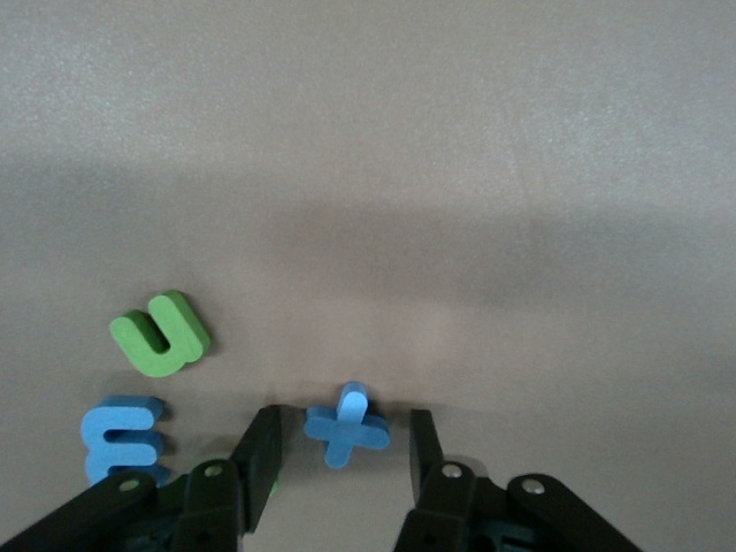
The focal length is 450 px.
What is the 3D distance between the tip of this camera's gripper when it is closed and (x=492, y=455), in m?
0.055

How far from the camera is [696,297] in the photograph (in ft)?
0.504

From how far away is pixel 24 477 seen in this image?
6.17 inches

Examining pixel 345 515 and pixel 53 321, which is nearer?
pixel 53 321

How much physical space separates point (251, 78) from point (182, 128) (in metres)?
0.025

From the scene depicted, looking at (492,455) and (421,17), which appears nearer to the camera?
(421,17)

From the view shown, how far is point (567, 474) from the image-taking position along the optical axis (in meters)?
0.168

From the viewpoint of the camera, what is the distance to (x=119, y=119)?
131 mm

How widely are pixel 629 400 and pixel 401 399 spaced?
8.4cm

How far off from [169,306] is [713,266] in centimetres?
18.1

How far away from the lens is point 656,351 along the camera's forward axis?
158mm

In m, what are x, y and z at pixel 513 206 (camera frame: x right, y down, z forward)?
(0.046, -0.024, 0.143)

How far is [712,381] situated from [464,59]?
0.474 ft

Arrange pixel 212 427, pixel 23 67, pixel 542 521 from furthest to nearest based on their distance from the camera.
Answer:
pixel 212 427 → pixel 23 67 → pixel 542 521

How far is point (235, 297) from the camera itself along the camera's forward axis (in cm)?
14.6

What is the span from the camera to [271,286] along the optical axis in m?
0.145

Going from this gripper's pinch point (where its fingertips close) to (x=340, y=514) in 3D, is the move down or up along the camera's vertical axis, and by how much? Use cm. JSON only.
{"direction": "down", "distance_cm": 2.6}

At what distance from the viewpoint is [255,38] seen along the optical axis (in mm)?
128

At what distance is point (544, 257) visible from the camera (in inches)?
5.81

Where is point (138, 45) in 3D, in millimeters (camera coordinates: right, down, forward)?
(-67, -68, 127)

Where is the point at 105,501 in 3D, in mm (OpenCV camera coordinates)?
(-61, 51, 101)

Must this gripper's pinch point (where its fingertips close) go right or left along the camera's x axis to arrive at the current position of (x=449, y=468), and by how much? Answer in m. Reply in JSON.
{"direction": "right", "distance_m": 0.031}

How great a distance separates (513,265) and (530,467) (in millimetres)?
79

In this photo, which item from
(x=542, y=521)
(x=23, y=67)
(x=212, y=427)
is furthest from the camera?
(x=212, y=427)

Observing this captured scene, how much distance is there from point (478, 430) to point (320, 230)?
0.092 metres

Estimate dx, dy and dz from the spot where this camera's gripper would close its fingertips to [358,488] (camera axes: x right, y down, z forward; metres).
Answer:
(0.005, 0.015, 0.000)

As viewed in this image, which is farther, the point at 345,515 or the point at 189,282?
the point at 345,515
